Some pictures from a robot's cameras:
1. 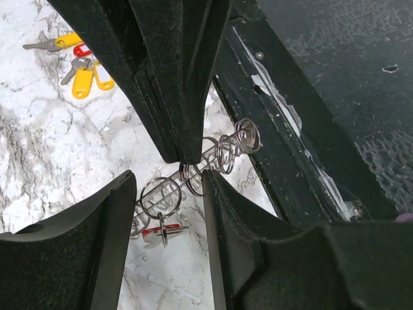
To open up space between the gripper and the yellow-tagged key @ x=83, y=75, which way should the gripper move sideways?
right

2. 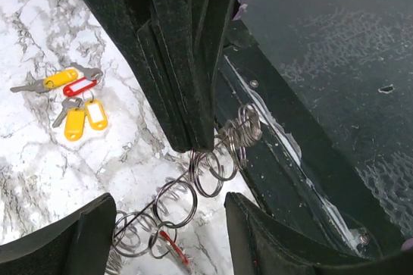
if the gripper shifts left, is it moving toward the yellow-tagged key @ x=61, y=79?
yes

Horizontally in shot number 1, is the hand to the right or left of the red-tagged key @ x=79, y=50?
right

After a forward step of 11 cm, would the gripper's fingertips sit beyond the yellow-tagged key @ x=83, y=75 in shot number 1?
no

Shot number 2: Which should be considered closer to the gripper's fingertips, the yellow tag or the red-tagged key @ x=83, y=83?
the yellow tag

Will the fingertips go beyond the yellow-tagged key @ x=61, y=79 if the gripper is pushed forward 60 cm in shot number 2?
yes

